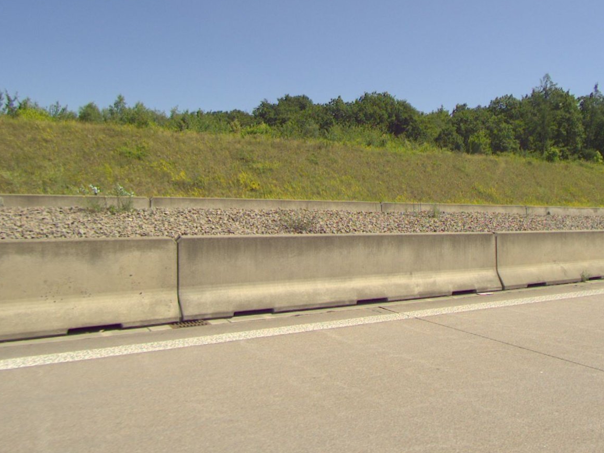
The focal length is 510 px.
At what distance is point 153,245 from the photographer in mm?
6403

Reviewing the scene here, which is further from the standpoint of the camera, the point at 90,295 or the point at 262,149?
the point at 262,149

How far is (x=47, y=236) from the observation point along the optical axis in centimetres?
586

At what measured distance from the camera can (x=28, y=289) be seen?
18.6ft

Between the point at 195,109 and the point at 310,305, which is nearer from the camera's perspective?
the point at 310,305

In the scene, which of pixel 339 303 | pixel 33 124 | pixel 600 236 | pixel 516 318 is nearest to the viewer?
pixel 516 318

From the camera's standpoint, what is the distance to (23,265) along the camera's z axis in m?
5.61

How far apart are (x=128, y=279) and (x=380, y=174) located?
122ft

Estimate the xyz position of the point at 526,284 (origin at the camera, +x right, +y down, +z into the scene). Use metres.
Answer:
(4.21, 1.05, 9.72)

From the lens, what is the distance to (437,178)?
45.7 meters

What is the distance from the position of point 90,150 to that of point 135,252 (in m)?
28.1

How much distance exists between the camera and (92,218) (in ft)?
26.8

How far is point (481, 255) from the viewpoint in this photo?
9463 mm

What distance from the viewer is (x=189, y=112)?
218 feet

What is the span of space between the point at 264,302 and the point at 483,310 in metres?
3.06

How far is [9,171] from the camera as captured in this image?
26.6 m

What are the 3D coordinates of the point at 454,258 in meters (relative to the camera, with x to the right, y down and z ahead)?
(2.68, 0.54, 9.11)

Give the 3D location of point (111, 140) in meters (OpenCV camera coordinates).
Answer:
(-12.45, -5.36, 33.31)

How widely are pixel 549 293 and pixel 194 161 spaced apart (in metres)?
28.7

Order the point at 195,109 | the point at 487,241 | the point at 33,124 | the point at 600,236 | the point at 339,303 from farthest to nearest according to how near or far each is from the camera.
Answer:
the point at 195,109
the point at 33,124
the point at 600,236
the point at 487,241
the point at 339,303

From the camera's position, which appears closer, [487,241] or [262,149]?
[487,241]

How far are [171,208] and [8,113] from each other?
31.5 m

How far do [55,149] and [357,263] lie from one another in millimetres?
28025
